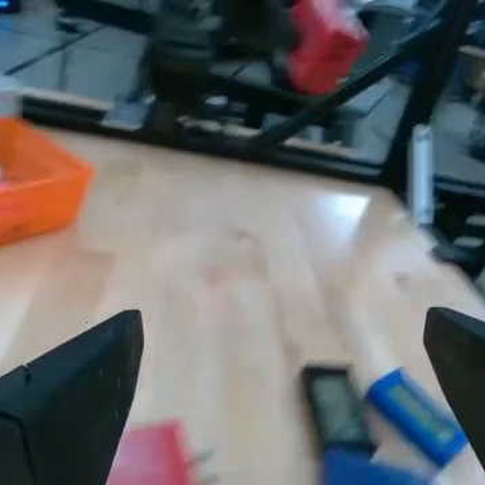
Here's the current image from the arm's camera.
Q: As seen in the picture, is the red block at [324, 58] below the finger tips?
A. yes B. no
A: B.
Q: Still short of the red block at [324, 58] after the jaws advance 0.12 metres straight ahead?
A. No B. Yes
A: B.
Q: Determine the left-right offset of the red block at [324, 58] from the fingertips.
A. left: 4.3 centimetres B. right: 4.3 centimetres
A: B.
